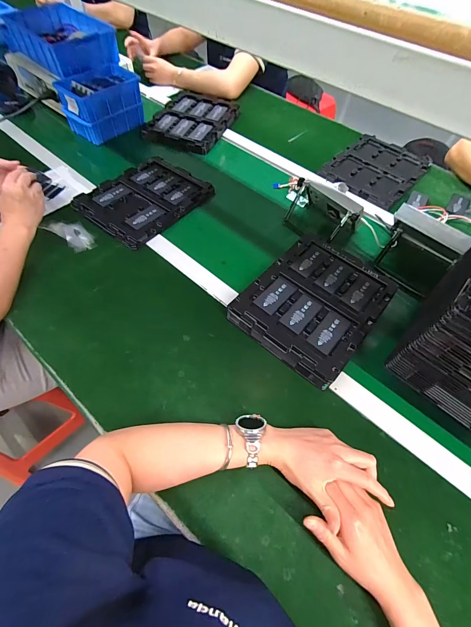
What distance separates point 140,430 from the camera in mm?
401

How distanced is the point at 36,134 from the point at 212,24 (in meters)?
1.010

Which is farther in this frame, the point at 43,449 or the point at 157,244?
the point at 43,449

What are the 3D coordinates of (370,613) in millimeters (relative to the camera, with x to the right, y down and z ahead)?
(159, 354, 359)

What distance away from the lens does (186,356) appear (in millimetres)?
534

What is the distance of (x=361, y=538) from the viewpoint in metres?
0.353

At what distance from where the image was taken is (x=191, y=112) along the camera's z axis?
3.214 ft

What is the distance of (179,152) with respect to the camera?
0.905m

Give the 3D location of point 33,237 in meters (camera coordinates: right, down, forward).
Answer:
(-0.410, -0.155, 0.619)

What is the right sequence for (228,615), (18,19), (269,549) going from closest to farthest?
(228,615) < (269,549) < (18,19)

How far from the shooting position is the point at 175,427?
1.378ft

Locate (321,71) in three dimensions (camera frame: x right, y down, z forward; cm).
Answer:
(7.5, -21.1, 26.5)

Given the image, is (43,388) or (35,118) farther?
(35,118)

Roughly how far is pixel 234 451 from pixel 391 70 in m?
0.430

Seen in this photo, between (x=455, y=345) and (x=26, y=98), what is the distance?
132.9 cm

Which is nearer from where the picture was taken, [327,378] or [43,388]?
[327,378]

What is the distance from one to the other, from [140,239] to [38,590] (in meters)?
0.607

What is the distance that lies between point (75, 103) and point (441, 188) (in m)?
1.015

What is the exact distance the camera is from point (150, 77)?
1.088 meters

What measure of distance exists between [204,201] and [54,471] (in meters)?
0.657

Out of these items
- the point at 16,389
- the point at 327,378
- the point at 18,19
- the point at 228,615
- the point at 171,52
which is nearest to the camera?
the point at 228,615

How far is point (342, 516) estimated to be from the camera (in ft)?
1.191

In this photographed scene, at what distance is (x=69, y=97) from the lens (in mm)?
800
